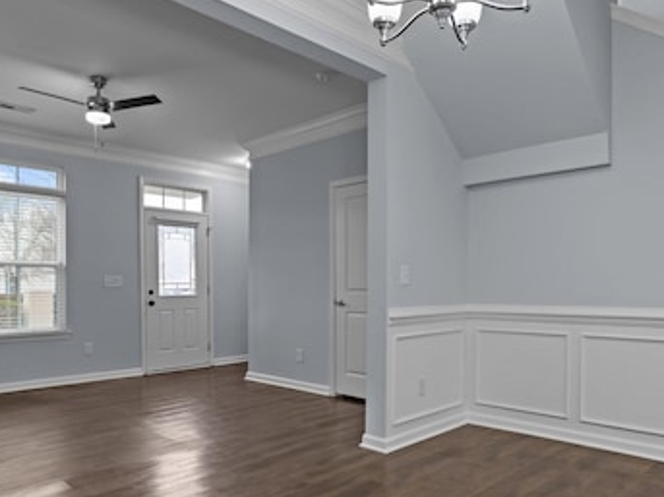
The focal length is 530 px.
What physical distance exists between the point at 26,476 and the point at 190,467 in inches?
37.5

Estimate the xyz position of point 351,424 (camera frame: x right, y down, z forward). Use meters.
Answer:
(0.15, 1.45, 4.19)

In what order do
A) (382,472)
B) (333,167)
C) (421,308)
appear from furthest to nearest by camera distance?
(333,167) > (421,308) > (382,472)

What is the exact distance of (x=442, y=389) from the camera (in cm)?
404

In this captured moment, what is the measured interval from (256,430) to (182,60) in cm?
287

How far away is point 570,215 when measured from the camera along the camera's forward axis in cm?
387

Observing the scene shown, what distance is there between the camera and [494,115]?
3908 millimetres

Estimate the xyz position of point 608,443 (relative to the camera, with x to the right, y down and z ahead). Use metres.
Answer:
(1.88, 1.34, 3.51)

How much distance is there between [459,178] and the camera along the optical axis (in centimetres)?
435

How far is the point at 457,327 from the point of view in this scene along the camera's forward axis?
4.22 meters

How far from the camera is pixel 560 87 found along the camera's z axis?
140 inches

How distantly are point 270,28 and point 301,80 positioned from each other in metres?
1.48

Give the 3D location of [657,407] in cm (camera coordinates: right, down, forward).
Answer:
(210, 104, 336)

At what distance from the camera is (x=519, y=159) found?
406cm

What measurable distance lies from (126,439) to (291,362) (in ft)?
7.65

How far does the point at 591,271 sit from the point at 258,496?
2695 mm

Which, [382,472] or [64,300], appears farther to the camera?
[64,300]

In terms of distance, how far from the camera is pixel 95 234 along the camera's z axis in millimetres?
6360

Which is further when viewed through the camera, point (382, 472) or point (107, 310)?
point (107, 310)

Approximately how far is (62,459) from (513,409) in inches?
127

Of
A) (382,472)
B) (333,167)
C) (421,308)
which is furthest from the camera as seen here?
(333,167)

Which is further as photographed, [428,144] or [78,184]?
[78,184]

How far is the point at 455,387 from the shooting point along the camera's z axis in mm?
4176
